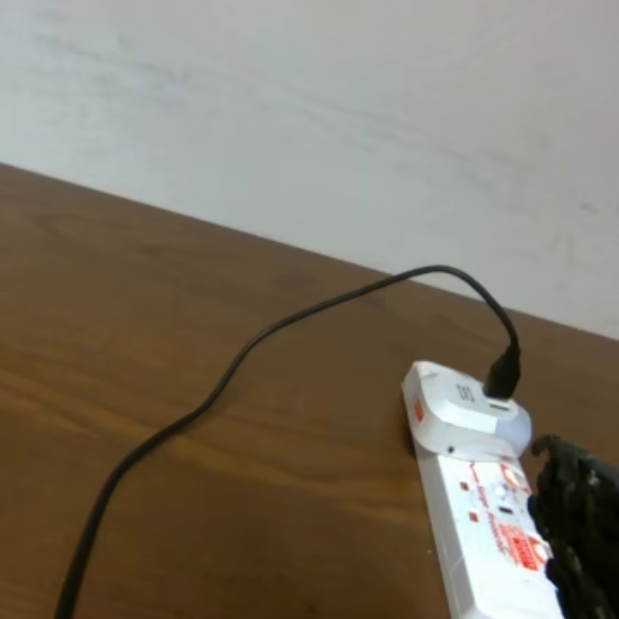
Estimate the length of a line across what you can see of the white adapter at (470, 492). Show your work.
Physical size ≈ 5.8 cm
Opposite edges: (427, 501), (527, 482)
Size in the image = √((527 - 427)² + (501 - 482)²) = 102 px
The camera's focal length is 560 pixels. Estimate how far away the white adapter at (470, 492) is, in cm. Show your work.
Depth = focal length × physical size / size in the image = 560 × 5.8 / 102 = 31.8 cm
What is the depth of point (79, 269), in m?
0.449
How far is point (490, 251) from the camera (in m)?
0.593
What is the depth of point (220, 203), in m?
0.613
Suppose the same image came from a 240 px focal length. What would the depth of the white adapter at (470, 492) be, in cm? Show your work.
Depth = focal length × physical size / size in the image = 240 × 5.8 / 102 = 13.6 cm
